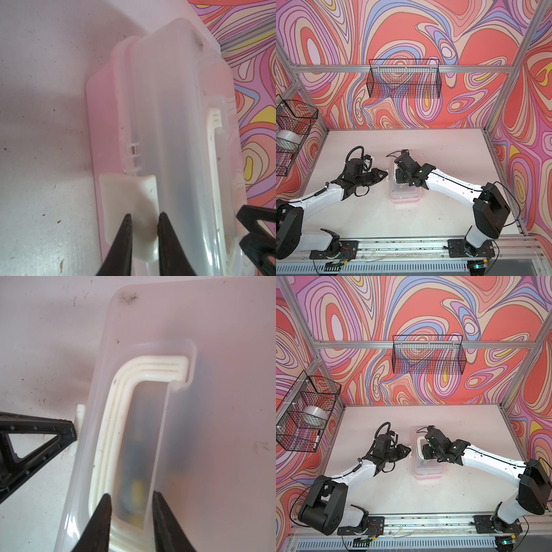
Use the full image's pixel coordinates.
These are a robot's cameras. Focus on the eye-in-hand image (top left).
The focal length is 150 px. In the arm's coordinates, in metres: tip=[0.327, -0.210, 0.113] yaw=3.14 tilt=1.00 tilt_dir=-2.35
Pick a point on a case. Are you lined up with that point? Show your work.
Case: at (172, 119)
Where the gripper would land if it went straight down: (142, 224)
Offset right in the image ≈ 0.018 m
Offset up in the image ≈ 0.063 m
Image right, in the arm's axes = (cos(yaw), sin(yaw)) = (cos(3.14), sin(3.14)) = (-1.000, 0.002)
Image up, in the arm's axes = (-sin(yaw), cos(yaw)) = (-0.002, -1.000)
Move = offset right × image right + offset up × image up = 0.018 × (-1.000, 0.002) + 0.063 × (-0.002, -1.000) = (-0.018, -0.063) m
Target = tip + move = (0.327, -0.210) + (-0.018, -0.063) = (0.309, -0.273) m
Distance to move = √((-0.018)² + (-0.063)²) = 0.066 m
Lined up (within 0.02 m)? 0.066 ≥ 0.02, so no
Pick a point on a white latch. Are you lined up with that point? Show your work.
White latch: at (127, 193)
Where the gripper would land if it went straight down: (142, 224)
Offset right in the image ≈ -0.005 m
Offset up in the image ≈ 0.017 m
Image right, in the arm's axes = (cos(yaw), sin(yaw)) = (cos(3.14), sin(3.14)) = (-1.000, 0.002)
Image up, in the arm's axes = (-sin(yaw), cos(yaw)) = (-0.002, -1.000)
Move = offset right × image right + offset up × image up = -0.005 × (-1.000, 0.002) + 0.017 × (-0.002, -1.000) = (0.005, -0.017) m
Target = tip + move = (0.327, -0.210) + (0.005, -0.017) = (0.332, -0.227) m
Distance to move = √(0.005² + (-0.017)²) = 0.018 m
Lined up (within 0.02 m)? 0.018 < 0.02, so yes
